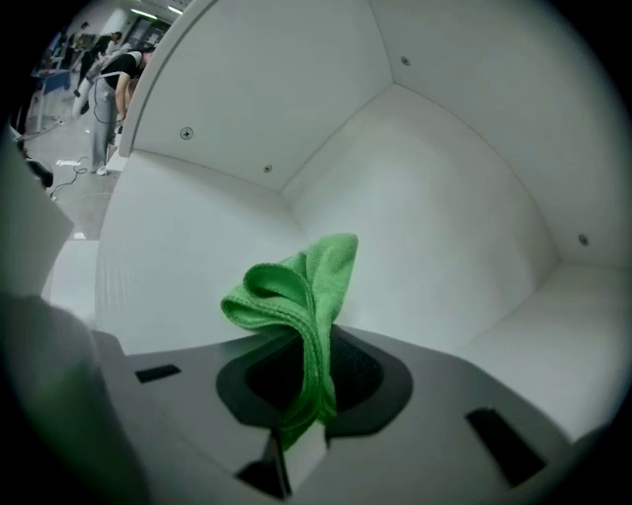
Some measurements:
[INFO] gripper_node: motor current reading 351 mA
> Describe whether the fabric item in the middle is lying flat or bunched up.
It is bunched up and folded over on itself.
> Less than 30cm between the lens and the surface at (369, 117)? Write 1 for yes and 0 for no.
1
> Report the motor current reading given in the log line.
The motor current reading is 351 mA.
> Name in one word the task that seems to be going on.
Wiping
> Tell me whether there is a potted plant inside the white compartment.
No, there isn't one.
